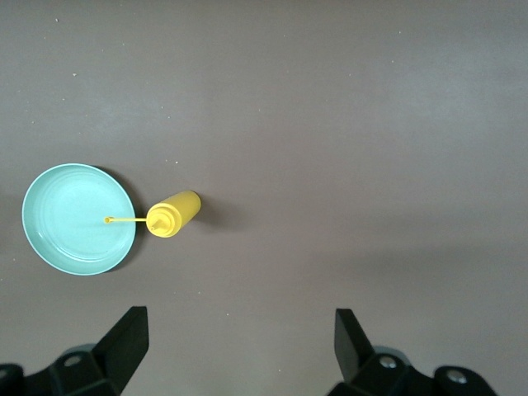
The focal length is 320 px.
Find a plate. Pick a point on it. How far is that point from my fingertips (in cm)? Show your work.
Where the fingertips would meet: at (245, 315), depth ≈ 16.4 cm
Plate: at (68, 201), depth ≈ 56.3 cm
Ahead = object depth - fingertip depth = 56.3 - 16.4 = 39.9 cm
Right of the fingertips ≈ -34.0 cm
Down from the fingertips ≈ -5.6 cm
Total distance = √(ahead² + right² + down²) = √(39.9² + (-34.0)² + (-5.6)²) = 52.7 cm
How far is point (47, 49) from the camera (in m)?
0.53
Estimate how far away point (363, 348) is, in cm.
11.4
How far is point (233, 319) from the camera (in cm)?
59.8
